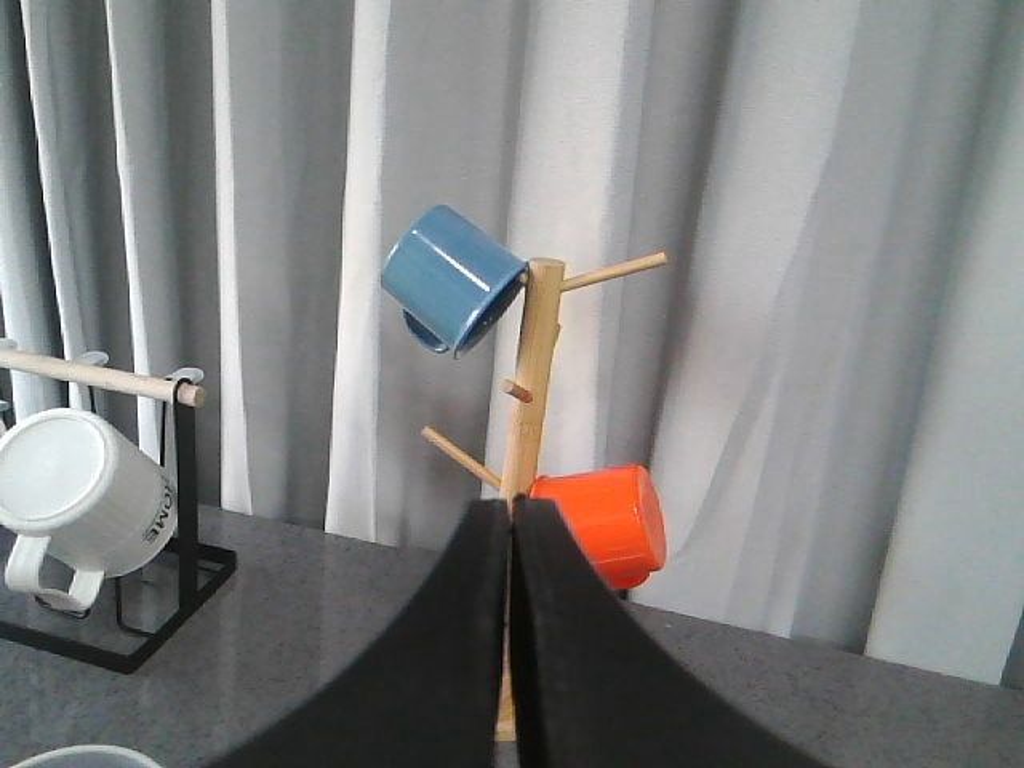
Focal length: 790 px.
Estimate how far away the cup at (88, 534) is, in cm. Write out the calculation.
Actual span ≈ 12.3 cm
Endpoints: (88, 413), (88, 607)
Apparent span = 607 - 413 = 194 px
Distance from the camera = focal length × actual span / apparent span = 790 × 12.3 / 194 = 50.1 cm
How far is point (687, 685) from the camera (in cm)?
6.9
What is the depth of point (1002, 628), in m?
0.570
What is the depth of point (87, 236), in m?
0.696
